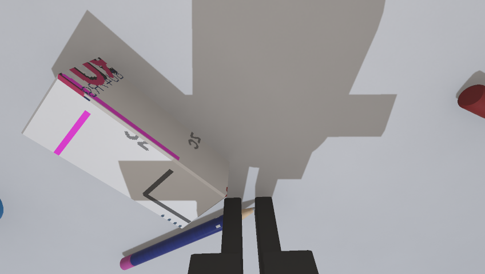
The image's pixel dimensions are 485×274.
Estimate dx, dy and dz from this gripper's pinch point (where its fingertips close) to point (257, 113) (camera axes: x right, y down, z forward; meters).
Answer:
(0.004, -0.046, -0.021)

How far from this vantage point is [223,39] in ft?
0.277

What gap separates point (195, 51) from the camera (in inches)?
3.41

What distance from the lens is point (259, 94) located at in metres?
0.095

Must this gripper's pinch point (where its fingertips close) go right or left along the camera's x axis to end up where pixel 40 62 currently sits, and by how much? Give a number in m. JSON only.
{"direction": "left", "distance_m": 0.080}

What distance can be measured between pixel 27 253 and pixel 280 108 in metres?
0.188

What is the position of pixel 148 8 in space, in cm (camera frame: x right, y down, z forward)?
(-3.2, -4.4, 7.9)

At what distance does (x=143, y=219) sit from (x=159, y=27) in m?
0.105

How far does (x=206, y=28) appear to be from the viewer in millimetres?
83

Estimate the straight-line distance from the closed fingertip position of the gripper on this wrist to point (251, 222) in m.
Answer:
0.021

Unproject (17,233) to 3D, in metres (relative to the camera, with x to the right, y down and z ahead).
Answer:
(-0.137, 0.059, 0.141)

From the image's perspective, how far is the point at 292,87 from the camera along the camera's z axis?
0.094m

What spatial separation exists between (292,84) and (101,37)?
0.241ft

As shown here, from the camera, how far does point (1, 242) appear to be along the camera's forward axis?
14.5 cm

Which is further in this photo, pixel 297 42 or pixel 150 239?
pixel 150 239

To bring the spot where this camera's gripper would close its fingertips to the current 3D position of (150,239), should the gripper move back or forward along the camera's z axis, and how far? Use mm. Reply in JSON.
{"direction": "forward", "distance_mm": 23}

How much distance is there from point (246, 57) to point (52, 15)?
0.069 meters

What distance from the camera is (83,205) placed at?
0.129 meters

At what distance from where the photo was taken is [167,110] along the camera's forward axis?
3.90 inches

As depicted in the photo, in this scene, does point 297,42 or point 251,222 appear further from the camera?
point 251,222

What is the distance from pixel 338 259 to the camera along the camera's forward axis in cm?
15.5

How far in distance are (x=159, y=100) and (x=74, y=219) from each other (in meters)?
0.097

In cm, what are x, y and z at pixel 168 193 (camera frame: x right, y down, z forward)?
(-2.9, 2.2, 9.1)

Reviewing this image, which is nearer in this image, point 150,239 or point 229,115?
point 229,115

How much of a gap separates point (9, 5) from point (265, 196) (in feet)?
0.420
